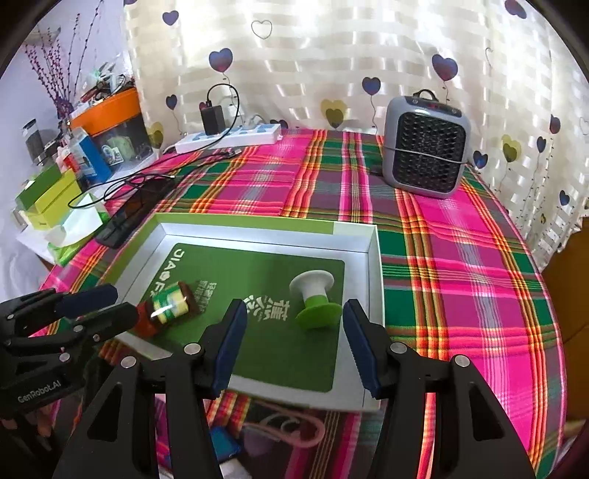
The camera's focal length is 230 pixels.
1. For this photo, is the point at (350,127) or the point at (331,314) closer to the camera? Tell me briefly.
It's the point at (331,314).
2. Depth reading at the point at (144,340)? Answer in centimeters. Tell me briefly.
Close to 15.3 centimeters.
3. camera to the point at (469,153) distance pls
Answer in centimeters. Tell me briefly.
It's roughly 38.1 centimeters from the lens.
